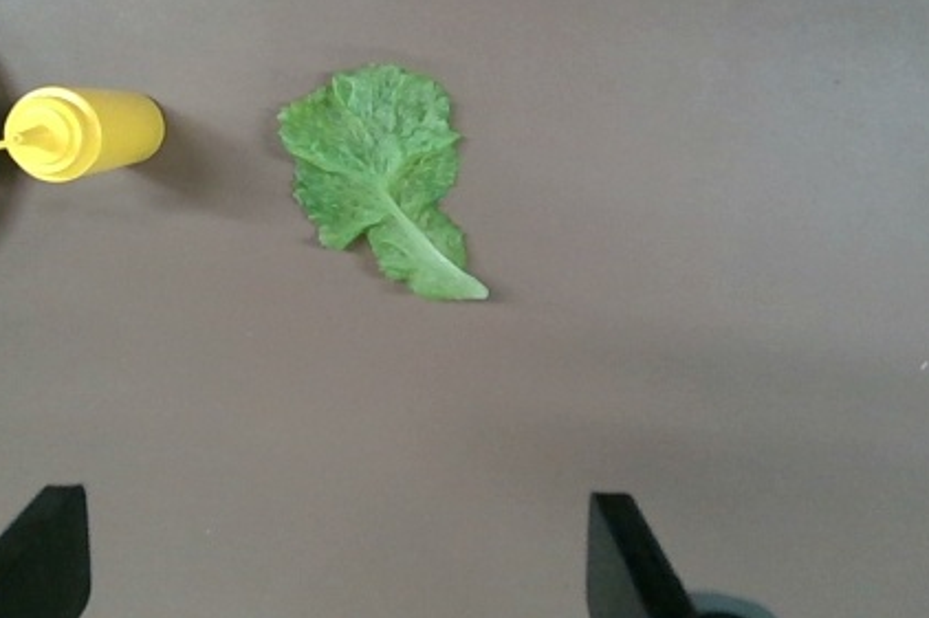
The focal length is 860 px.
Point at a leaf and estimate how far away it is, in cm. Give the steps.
Pixel: (368, 137)
Edge pixels: (357, 70), (396, 280)
Apparent span = sqrt((396 - 357)^2 + (280 - 70)^2) = 214 px
Physical span ≈ 13.9 cm
Depth = focal length * physical span / apparent span = 860 * 13.9 / 214 = 55.9 cm
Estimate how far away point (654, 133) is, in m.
0.570
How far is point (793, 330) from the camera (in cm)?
58.5
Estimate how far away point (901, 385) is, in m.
0.590
